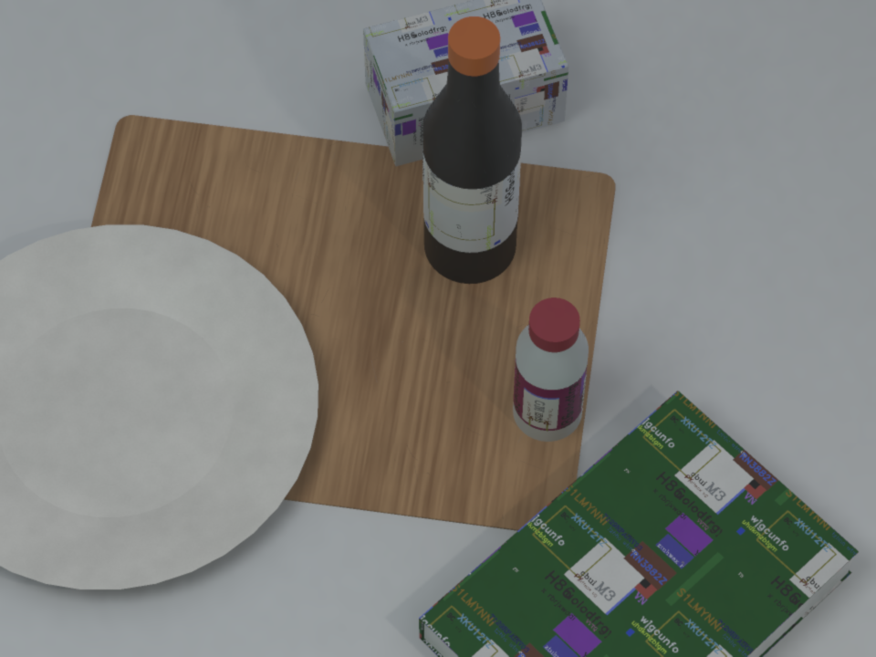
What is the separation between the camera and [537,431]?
1636 millimetres

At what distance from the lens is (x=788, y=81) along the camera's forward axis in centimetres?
177.8

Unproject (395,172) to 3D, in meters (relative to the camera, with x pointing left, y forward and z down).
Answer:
(0.028, 1.742, -0.103)

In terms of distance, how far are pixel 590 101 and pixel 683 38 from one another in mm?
83

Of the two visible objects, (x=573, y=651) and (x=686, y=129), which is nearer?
(x=573, y=651)

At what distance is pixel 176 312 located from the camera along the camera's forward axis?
5.526ft

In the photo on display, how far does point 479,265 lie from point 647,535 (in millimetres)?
216

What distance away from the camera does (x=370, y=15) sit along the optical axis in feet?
5.921

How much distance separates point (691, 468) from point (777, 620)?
0.359 ft

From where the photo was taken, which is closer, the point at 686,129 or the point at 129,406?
the point at 129,406

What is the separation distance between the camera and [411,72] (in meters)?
1.701

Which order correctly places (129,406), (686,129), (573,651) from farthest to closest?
(686,129) > (129,406) > (573,651)

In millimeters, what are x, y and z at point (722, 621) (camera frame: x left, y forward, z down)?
(-167, 1555, 173)

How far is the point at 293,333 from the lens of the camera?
1664 millimetres

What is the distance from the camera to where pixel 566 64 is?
1704mm

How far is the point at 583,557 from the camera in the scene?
1.575m

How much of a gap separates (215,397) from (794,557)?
1.224ft
